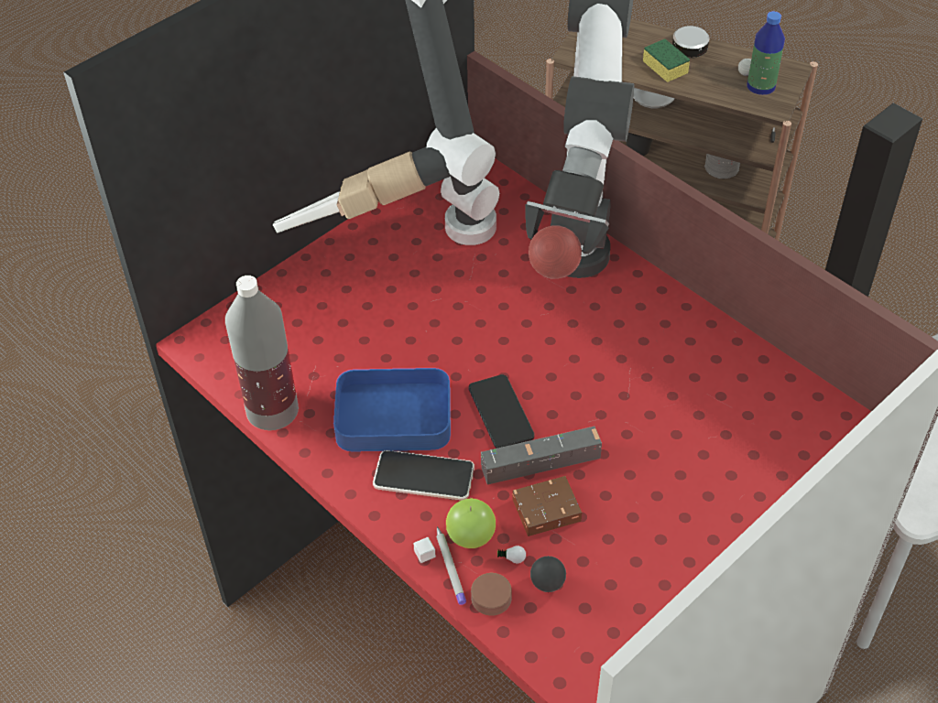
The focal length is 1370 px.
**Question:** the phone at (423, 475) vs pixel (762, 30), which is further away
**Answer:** Comparing pixel (762, 30) and the phone at (423, 475), the more distant object is pixel (762, 30).

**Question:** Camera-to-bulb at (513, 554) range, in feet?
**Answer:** From the viewpoint of this photo, the bulb at (513, 554) is 6.8 ft away.

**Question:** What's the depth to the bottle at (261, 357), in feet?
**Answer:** The image puts the bottle at (261, 357) at a depth of 7.0 ft.

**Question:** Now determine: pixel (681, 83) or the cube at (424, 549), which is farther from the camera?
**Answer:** Of pixel (681, 83) and the cube at (424, 549), the camera is farther from pixel (681, 83).

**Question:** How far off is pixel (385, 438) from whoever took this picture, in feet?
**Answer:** Looking through the camera, pixel (385, 438) is about 7.3 ft away.

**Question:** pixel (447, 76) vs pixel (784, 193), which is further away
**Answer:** As for pixel (447, 76) and pixel (784, 193), the farther away is pixel (784, 193).

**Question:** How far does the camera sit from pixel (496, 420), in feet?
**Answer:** In camera coordinates, pixel (496, 420) has a depth of 7.4 ft.

